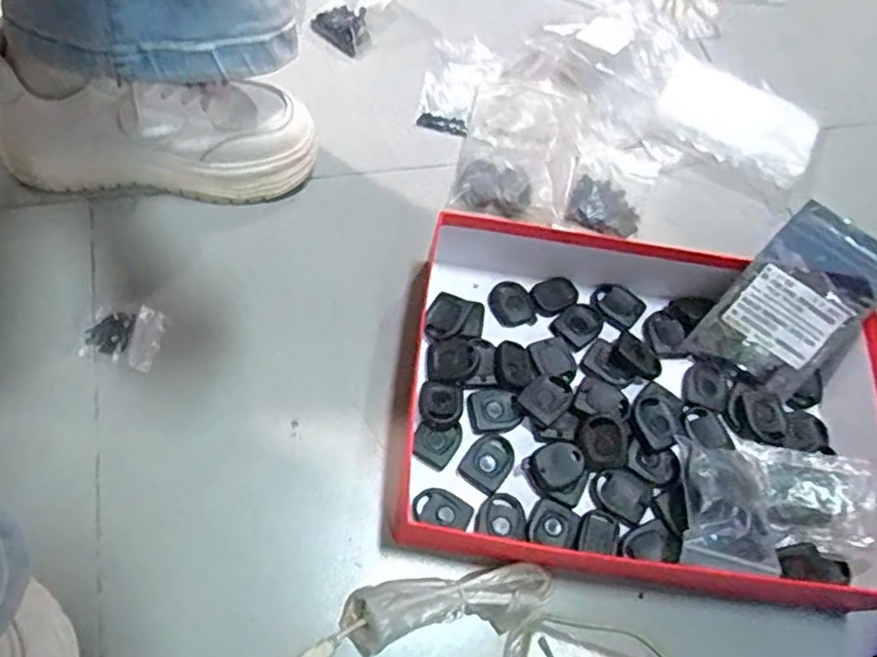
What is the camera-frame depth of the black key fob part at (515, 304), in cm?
50.6
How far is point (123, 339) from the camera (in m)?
0.476
